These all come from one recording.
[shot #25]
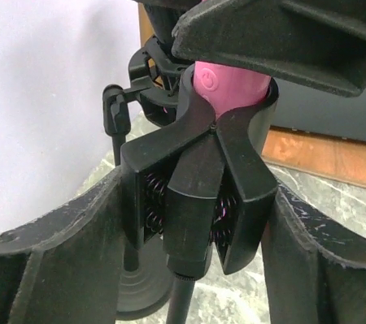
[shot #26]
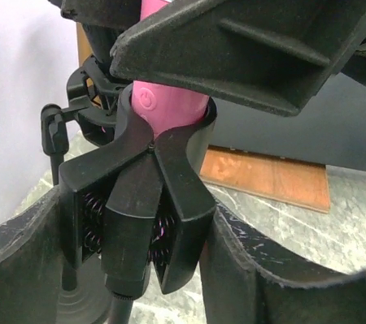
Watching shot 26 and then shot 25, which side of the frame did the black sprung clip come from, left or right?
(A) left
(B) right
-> (A)
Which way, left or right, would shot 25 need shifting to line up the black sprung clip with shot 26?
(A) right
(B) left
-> (B)
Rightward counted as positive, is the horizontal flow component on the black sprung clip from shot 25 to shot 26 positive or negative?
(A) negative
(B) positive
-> (A)
